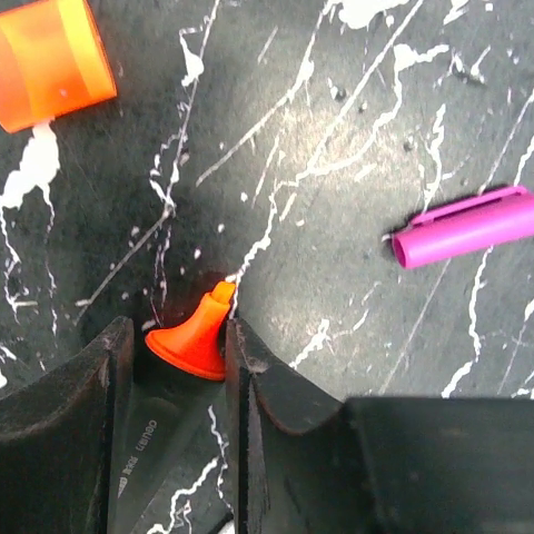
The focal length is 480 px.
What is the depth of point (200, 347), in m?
0.141
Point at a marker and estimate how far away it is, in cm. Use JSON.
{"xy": [171, 389], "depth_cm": 14.8}
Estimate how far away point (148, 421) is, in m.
0.149
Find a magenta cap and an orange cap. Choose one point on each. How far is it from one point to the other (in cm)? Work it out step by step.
Magenta cap: pixel (472, 226), depth ≈ 13.4 cm
Orange cap: pixel (40, 61), depth ≈ 11.7 cm
Gap across the image ≈ 12.1 cm
Depth gap = 13.4 - 11.7 = 1.7 cm
Straight-line distance = √(gap across the image² + depth gap²) = √(12.1² + 1.7²) = 12.2 cm
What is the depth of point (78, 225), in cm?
14.3
